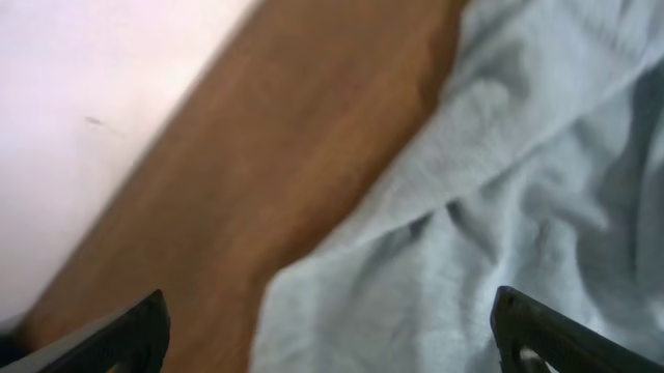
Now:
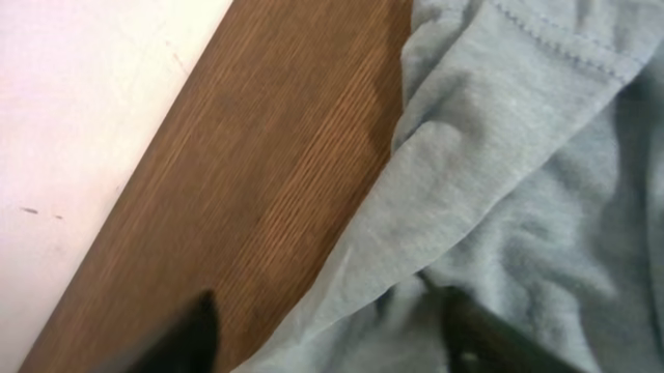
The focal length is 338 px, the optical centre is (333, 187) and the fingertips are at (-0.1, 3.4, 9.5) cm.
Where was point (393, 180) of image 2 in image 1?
[443, 125]
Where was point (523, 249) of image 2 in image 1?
[541, 190]
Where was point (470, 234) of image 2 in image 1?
[502, 174]
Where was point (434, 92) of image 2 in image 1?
[489, 53]
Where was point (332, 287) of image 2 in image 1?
[383, 205]
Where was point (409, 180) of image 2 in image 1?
[457, 126]
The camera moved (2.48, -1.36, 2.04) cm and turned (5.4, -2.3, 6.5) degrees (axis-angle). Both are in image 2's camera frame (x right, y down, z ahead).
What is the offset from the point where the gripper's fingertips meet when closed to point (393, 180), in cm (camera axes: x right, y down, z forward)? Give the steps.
Match in image 1: (443, 125)
Lens distortion: small
With the camera's turn undone = (443, 125) rotated by (-5.4, 2.3, -6.5) degrees = (451, 144)
Shift in x = 451 - 393 = 58 px
Pixels from centre = 451 - 333 = 118 px
Depth = (focal length × move right - pixels from centre × move ahead) / shift = (338 × 2.48 - 118 × 2.04) / 58 = (838.24 - 240.72) / 58 = 597.52 / 58 = 10.3 cm
Right of the camera = (x - centre x) × depth / focal length = (393 - 333) × 10.3 / 338 = 1.8 cm
Down from the camera = (y - centre y) × depth / focal length = (180 - 187) × 10.3 / 338 = -0.2 cm
Offset = (right, down, depth) - fingertips = (1.8, -0.2, 10.3) - (-0.1, 3.4, 9.5) = (1.9, -3.6, 0.8) cm
Between the fingers? no
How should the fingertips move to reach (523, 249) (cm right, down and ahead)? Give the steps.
Match in image 1: (541, 190)
Lens distortion: small
With the camera's turn undone = (541, 190) rotated by (-5.4, 2.3, -6.5) degrees = (561, 197)
Shift in y = 197 - 249 = -52 px
Pixels from centre = 197 - 187 = 10 px
Depth = (focal length × move down - pixels from centre × move ahead) / shift = (338 × (-1.36) - 10 × 2.04) / (-52) = (-459.68 - 20.4) / (-52) = -480.08 / (-52) = 9.2 cm
Right of the camera = (x - centre x) × depth / focal length = (523 - 333) × 9.2 / 338 = 5.2 cm
Down from the camera = (y - centre y) × depth / focal length = (249 - 187) × 9.2 / 338 = 1.7 cm
Offset = (right, down, depth) - fingertips = (5.2, 1.7, 9.2) - (-0.1, 3.4, 9.5) = (5.3, -1.7, -0.3) cm
Between the fingers? no
